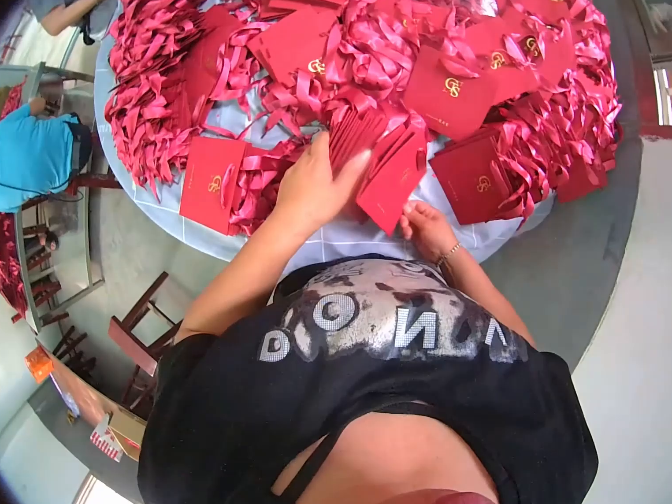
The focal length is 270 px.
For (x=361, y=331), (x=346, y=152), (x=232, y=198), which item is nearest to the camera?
(x=361, y=331)

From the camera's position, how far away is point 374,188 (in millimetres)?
355

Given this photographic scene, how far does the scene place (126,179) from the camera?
19.59 inches

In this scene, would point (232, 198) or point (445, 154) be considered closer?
point (232, 198)

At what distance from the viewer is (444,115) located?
0.40 m

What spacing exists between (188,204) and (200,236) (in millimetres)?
123

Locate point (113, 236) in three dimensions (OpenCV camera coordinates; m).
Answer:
(-1.530, -0.112, 1.389)

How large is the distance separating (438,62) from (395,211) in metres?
0.27

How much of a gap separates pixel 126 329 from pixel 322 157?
127.0 cm

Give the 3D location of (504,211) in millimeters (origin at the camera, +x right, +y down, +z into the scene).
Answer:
(272, -68, 375)

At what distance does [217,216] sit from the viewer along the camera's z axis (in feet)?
1.26

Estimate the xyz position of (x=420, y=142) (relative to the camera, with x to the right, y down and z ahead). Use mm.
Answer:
(120, -161, 360)

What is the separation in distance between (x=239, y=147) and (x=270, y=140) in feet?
0.43

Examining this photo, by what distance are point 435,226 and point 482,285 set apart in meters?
0.12

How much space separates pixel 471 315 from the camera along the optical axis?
0.594 feet

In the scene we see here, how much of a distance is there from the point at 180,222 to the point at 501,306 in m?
0.63

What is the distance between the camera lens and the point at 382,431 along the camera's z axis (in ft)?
0.46

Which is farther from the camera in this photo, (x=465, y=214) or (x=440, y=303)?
(x=465, y=214)

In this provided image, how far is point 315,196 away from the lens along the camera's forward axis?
301mm

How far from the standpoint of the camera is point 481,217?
430 mm

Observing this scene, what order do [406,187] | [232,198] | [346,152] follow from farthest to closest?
[406,187] > [232,198] > [346,152]

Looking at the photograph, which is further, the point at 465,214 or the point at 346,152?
the point at 465,214

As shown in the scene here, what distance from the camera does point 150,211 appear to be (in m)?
0.51
